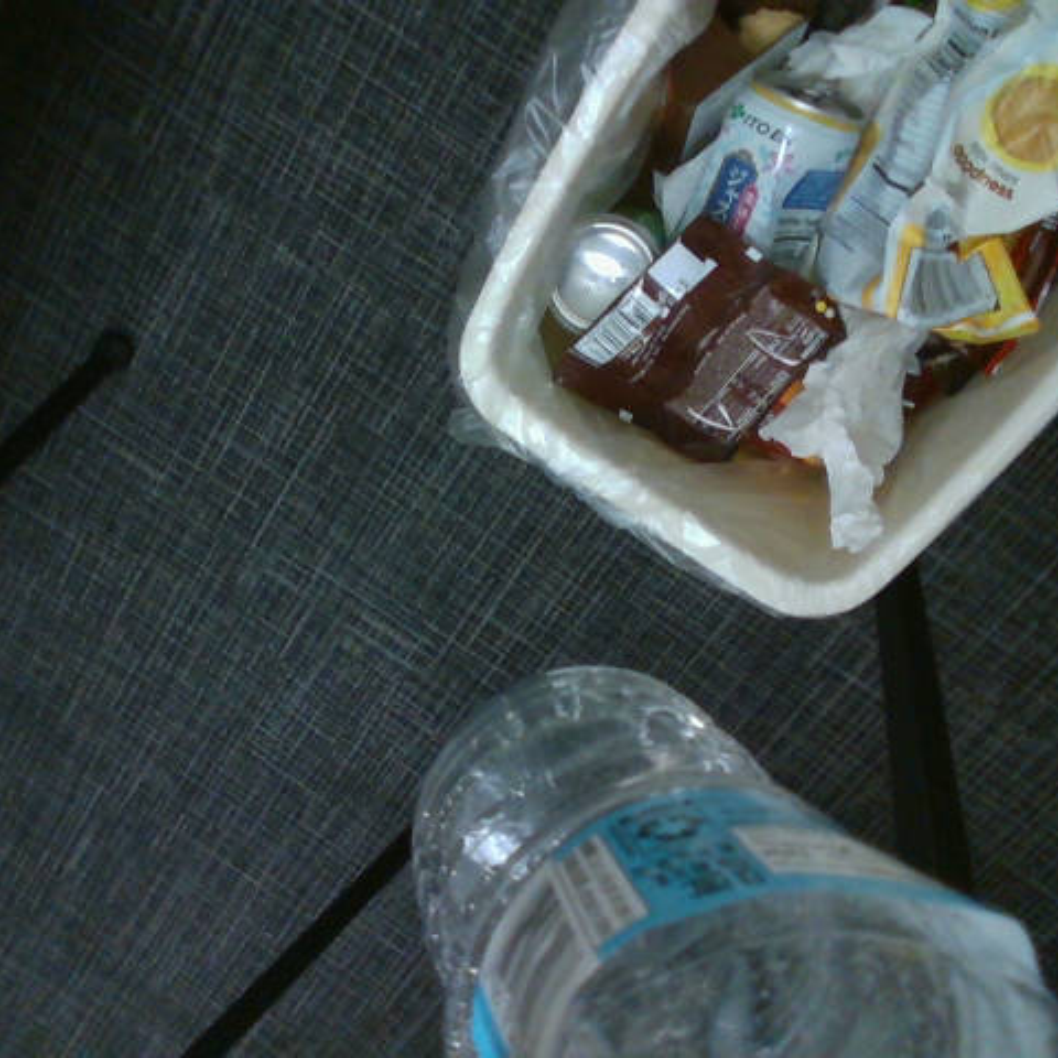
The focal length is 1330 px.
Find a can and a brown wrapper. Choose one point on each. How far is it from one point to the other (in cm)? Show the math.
Can: at (785, 142), depth ≈ 56.0 cm
Brown wrapper: at (697, 351), depth ≈ 59.0 cm
Offset in the image plane ≈ 8.9 cm
Depth offset = 59.0 - 56.0 = 3.0 cm
Total distance = √(offset in the image plane² + depth offset²) = √(8.9² + 3.0²) = 9.4 cm
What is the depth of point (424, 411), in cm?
97.0
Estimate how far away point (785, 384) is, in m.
0.595
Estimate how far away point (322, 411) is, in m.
0.992
